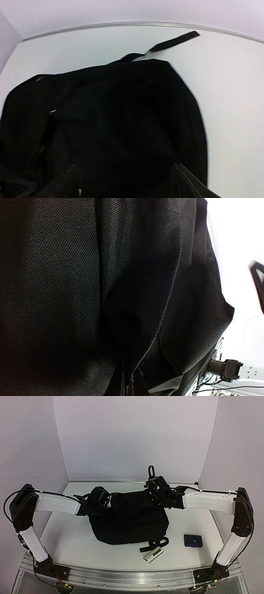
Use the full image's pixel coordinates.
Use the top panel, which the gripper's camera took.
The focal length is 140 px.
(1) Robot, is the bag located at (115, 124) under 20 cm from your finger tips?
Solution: yes
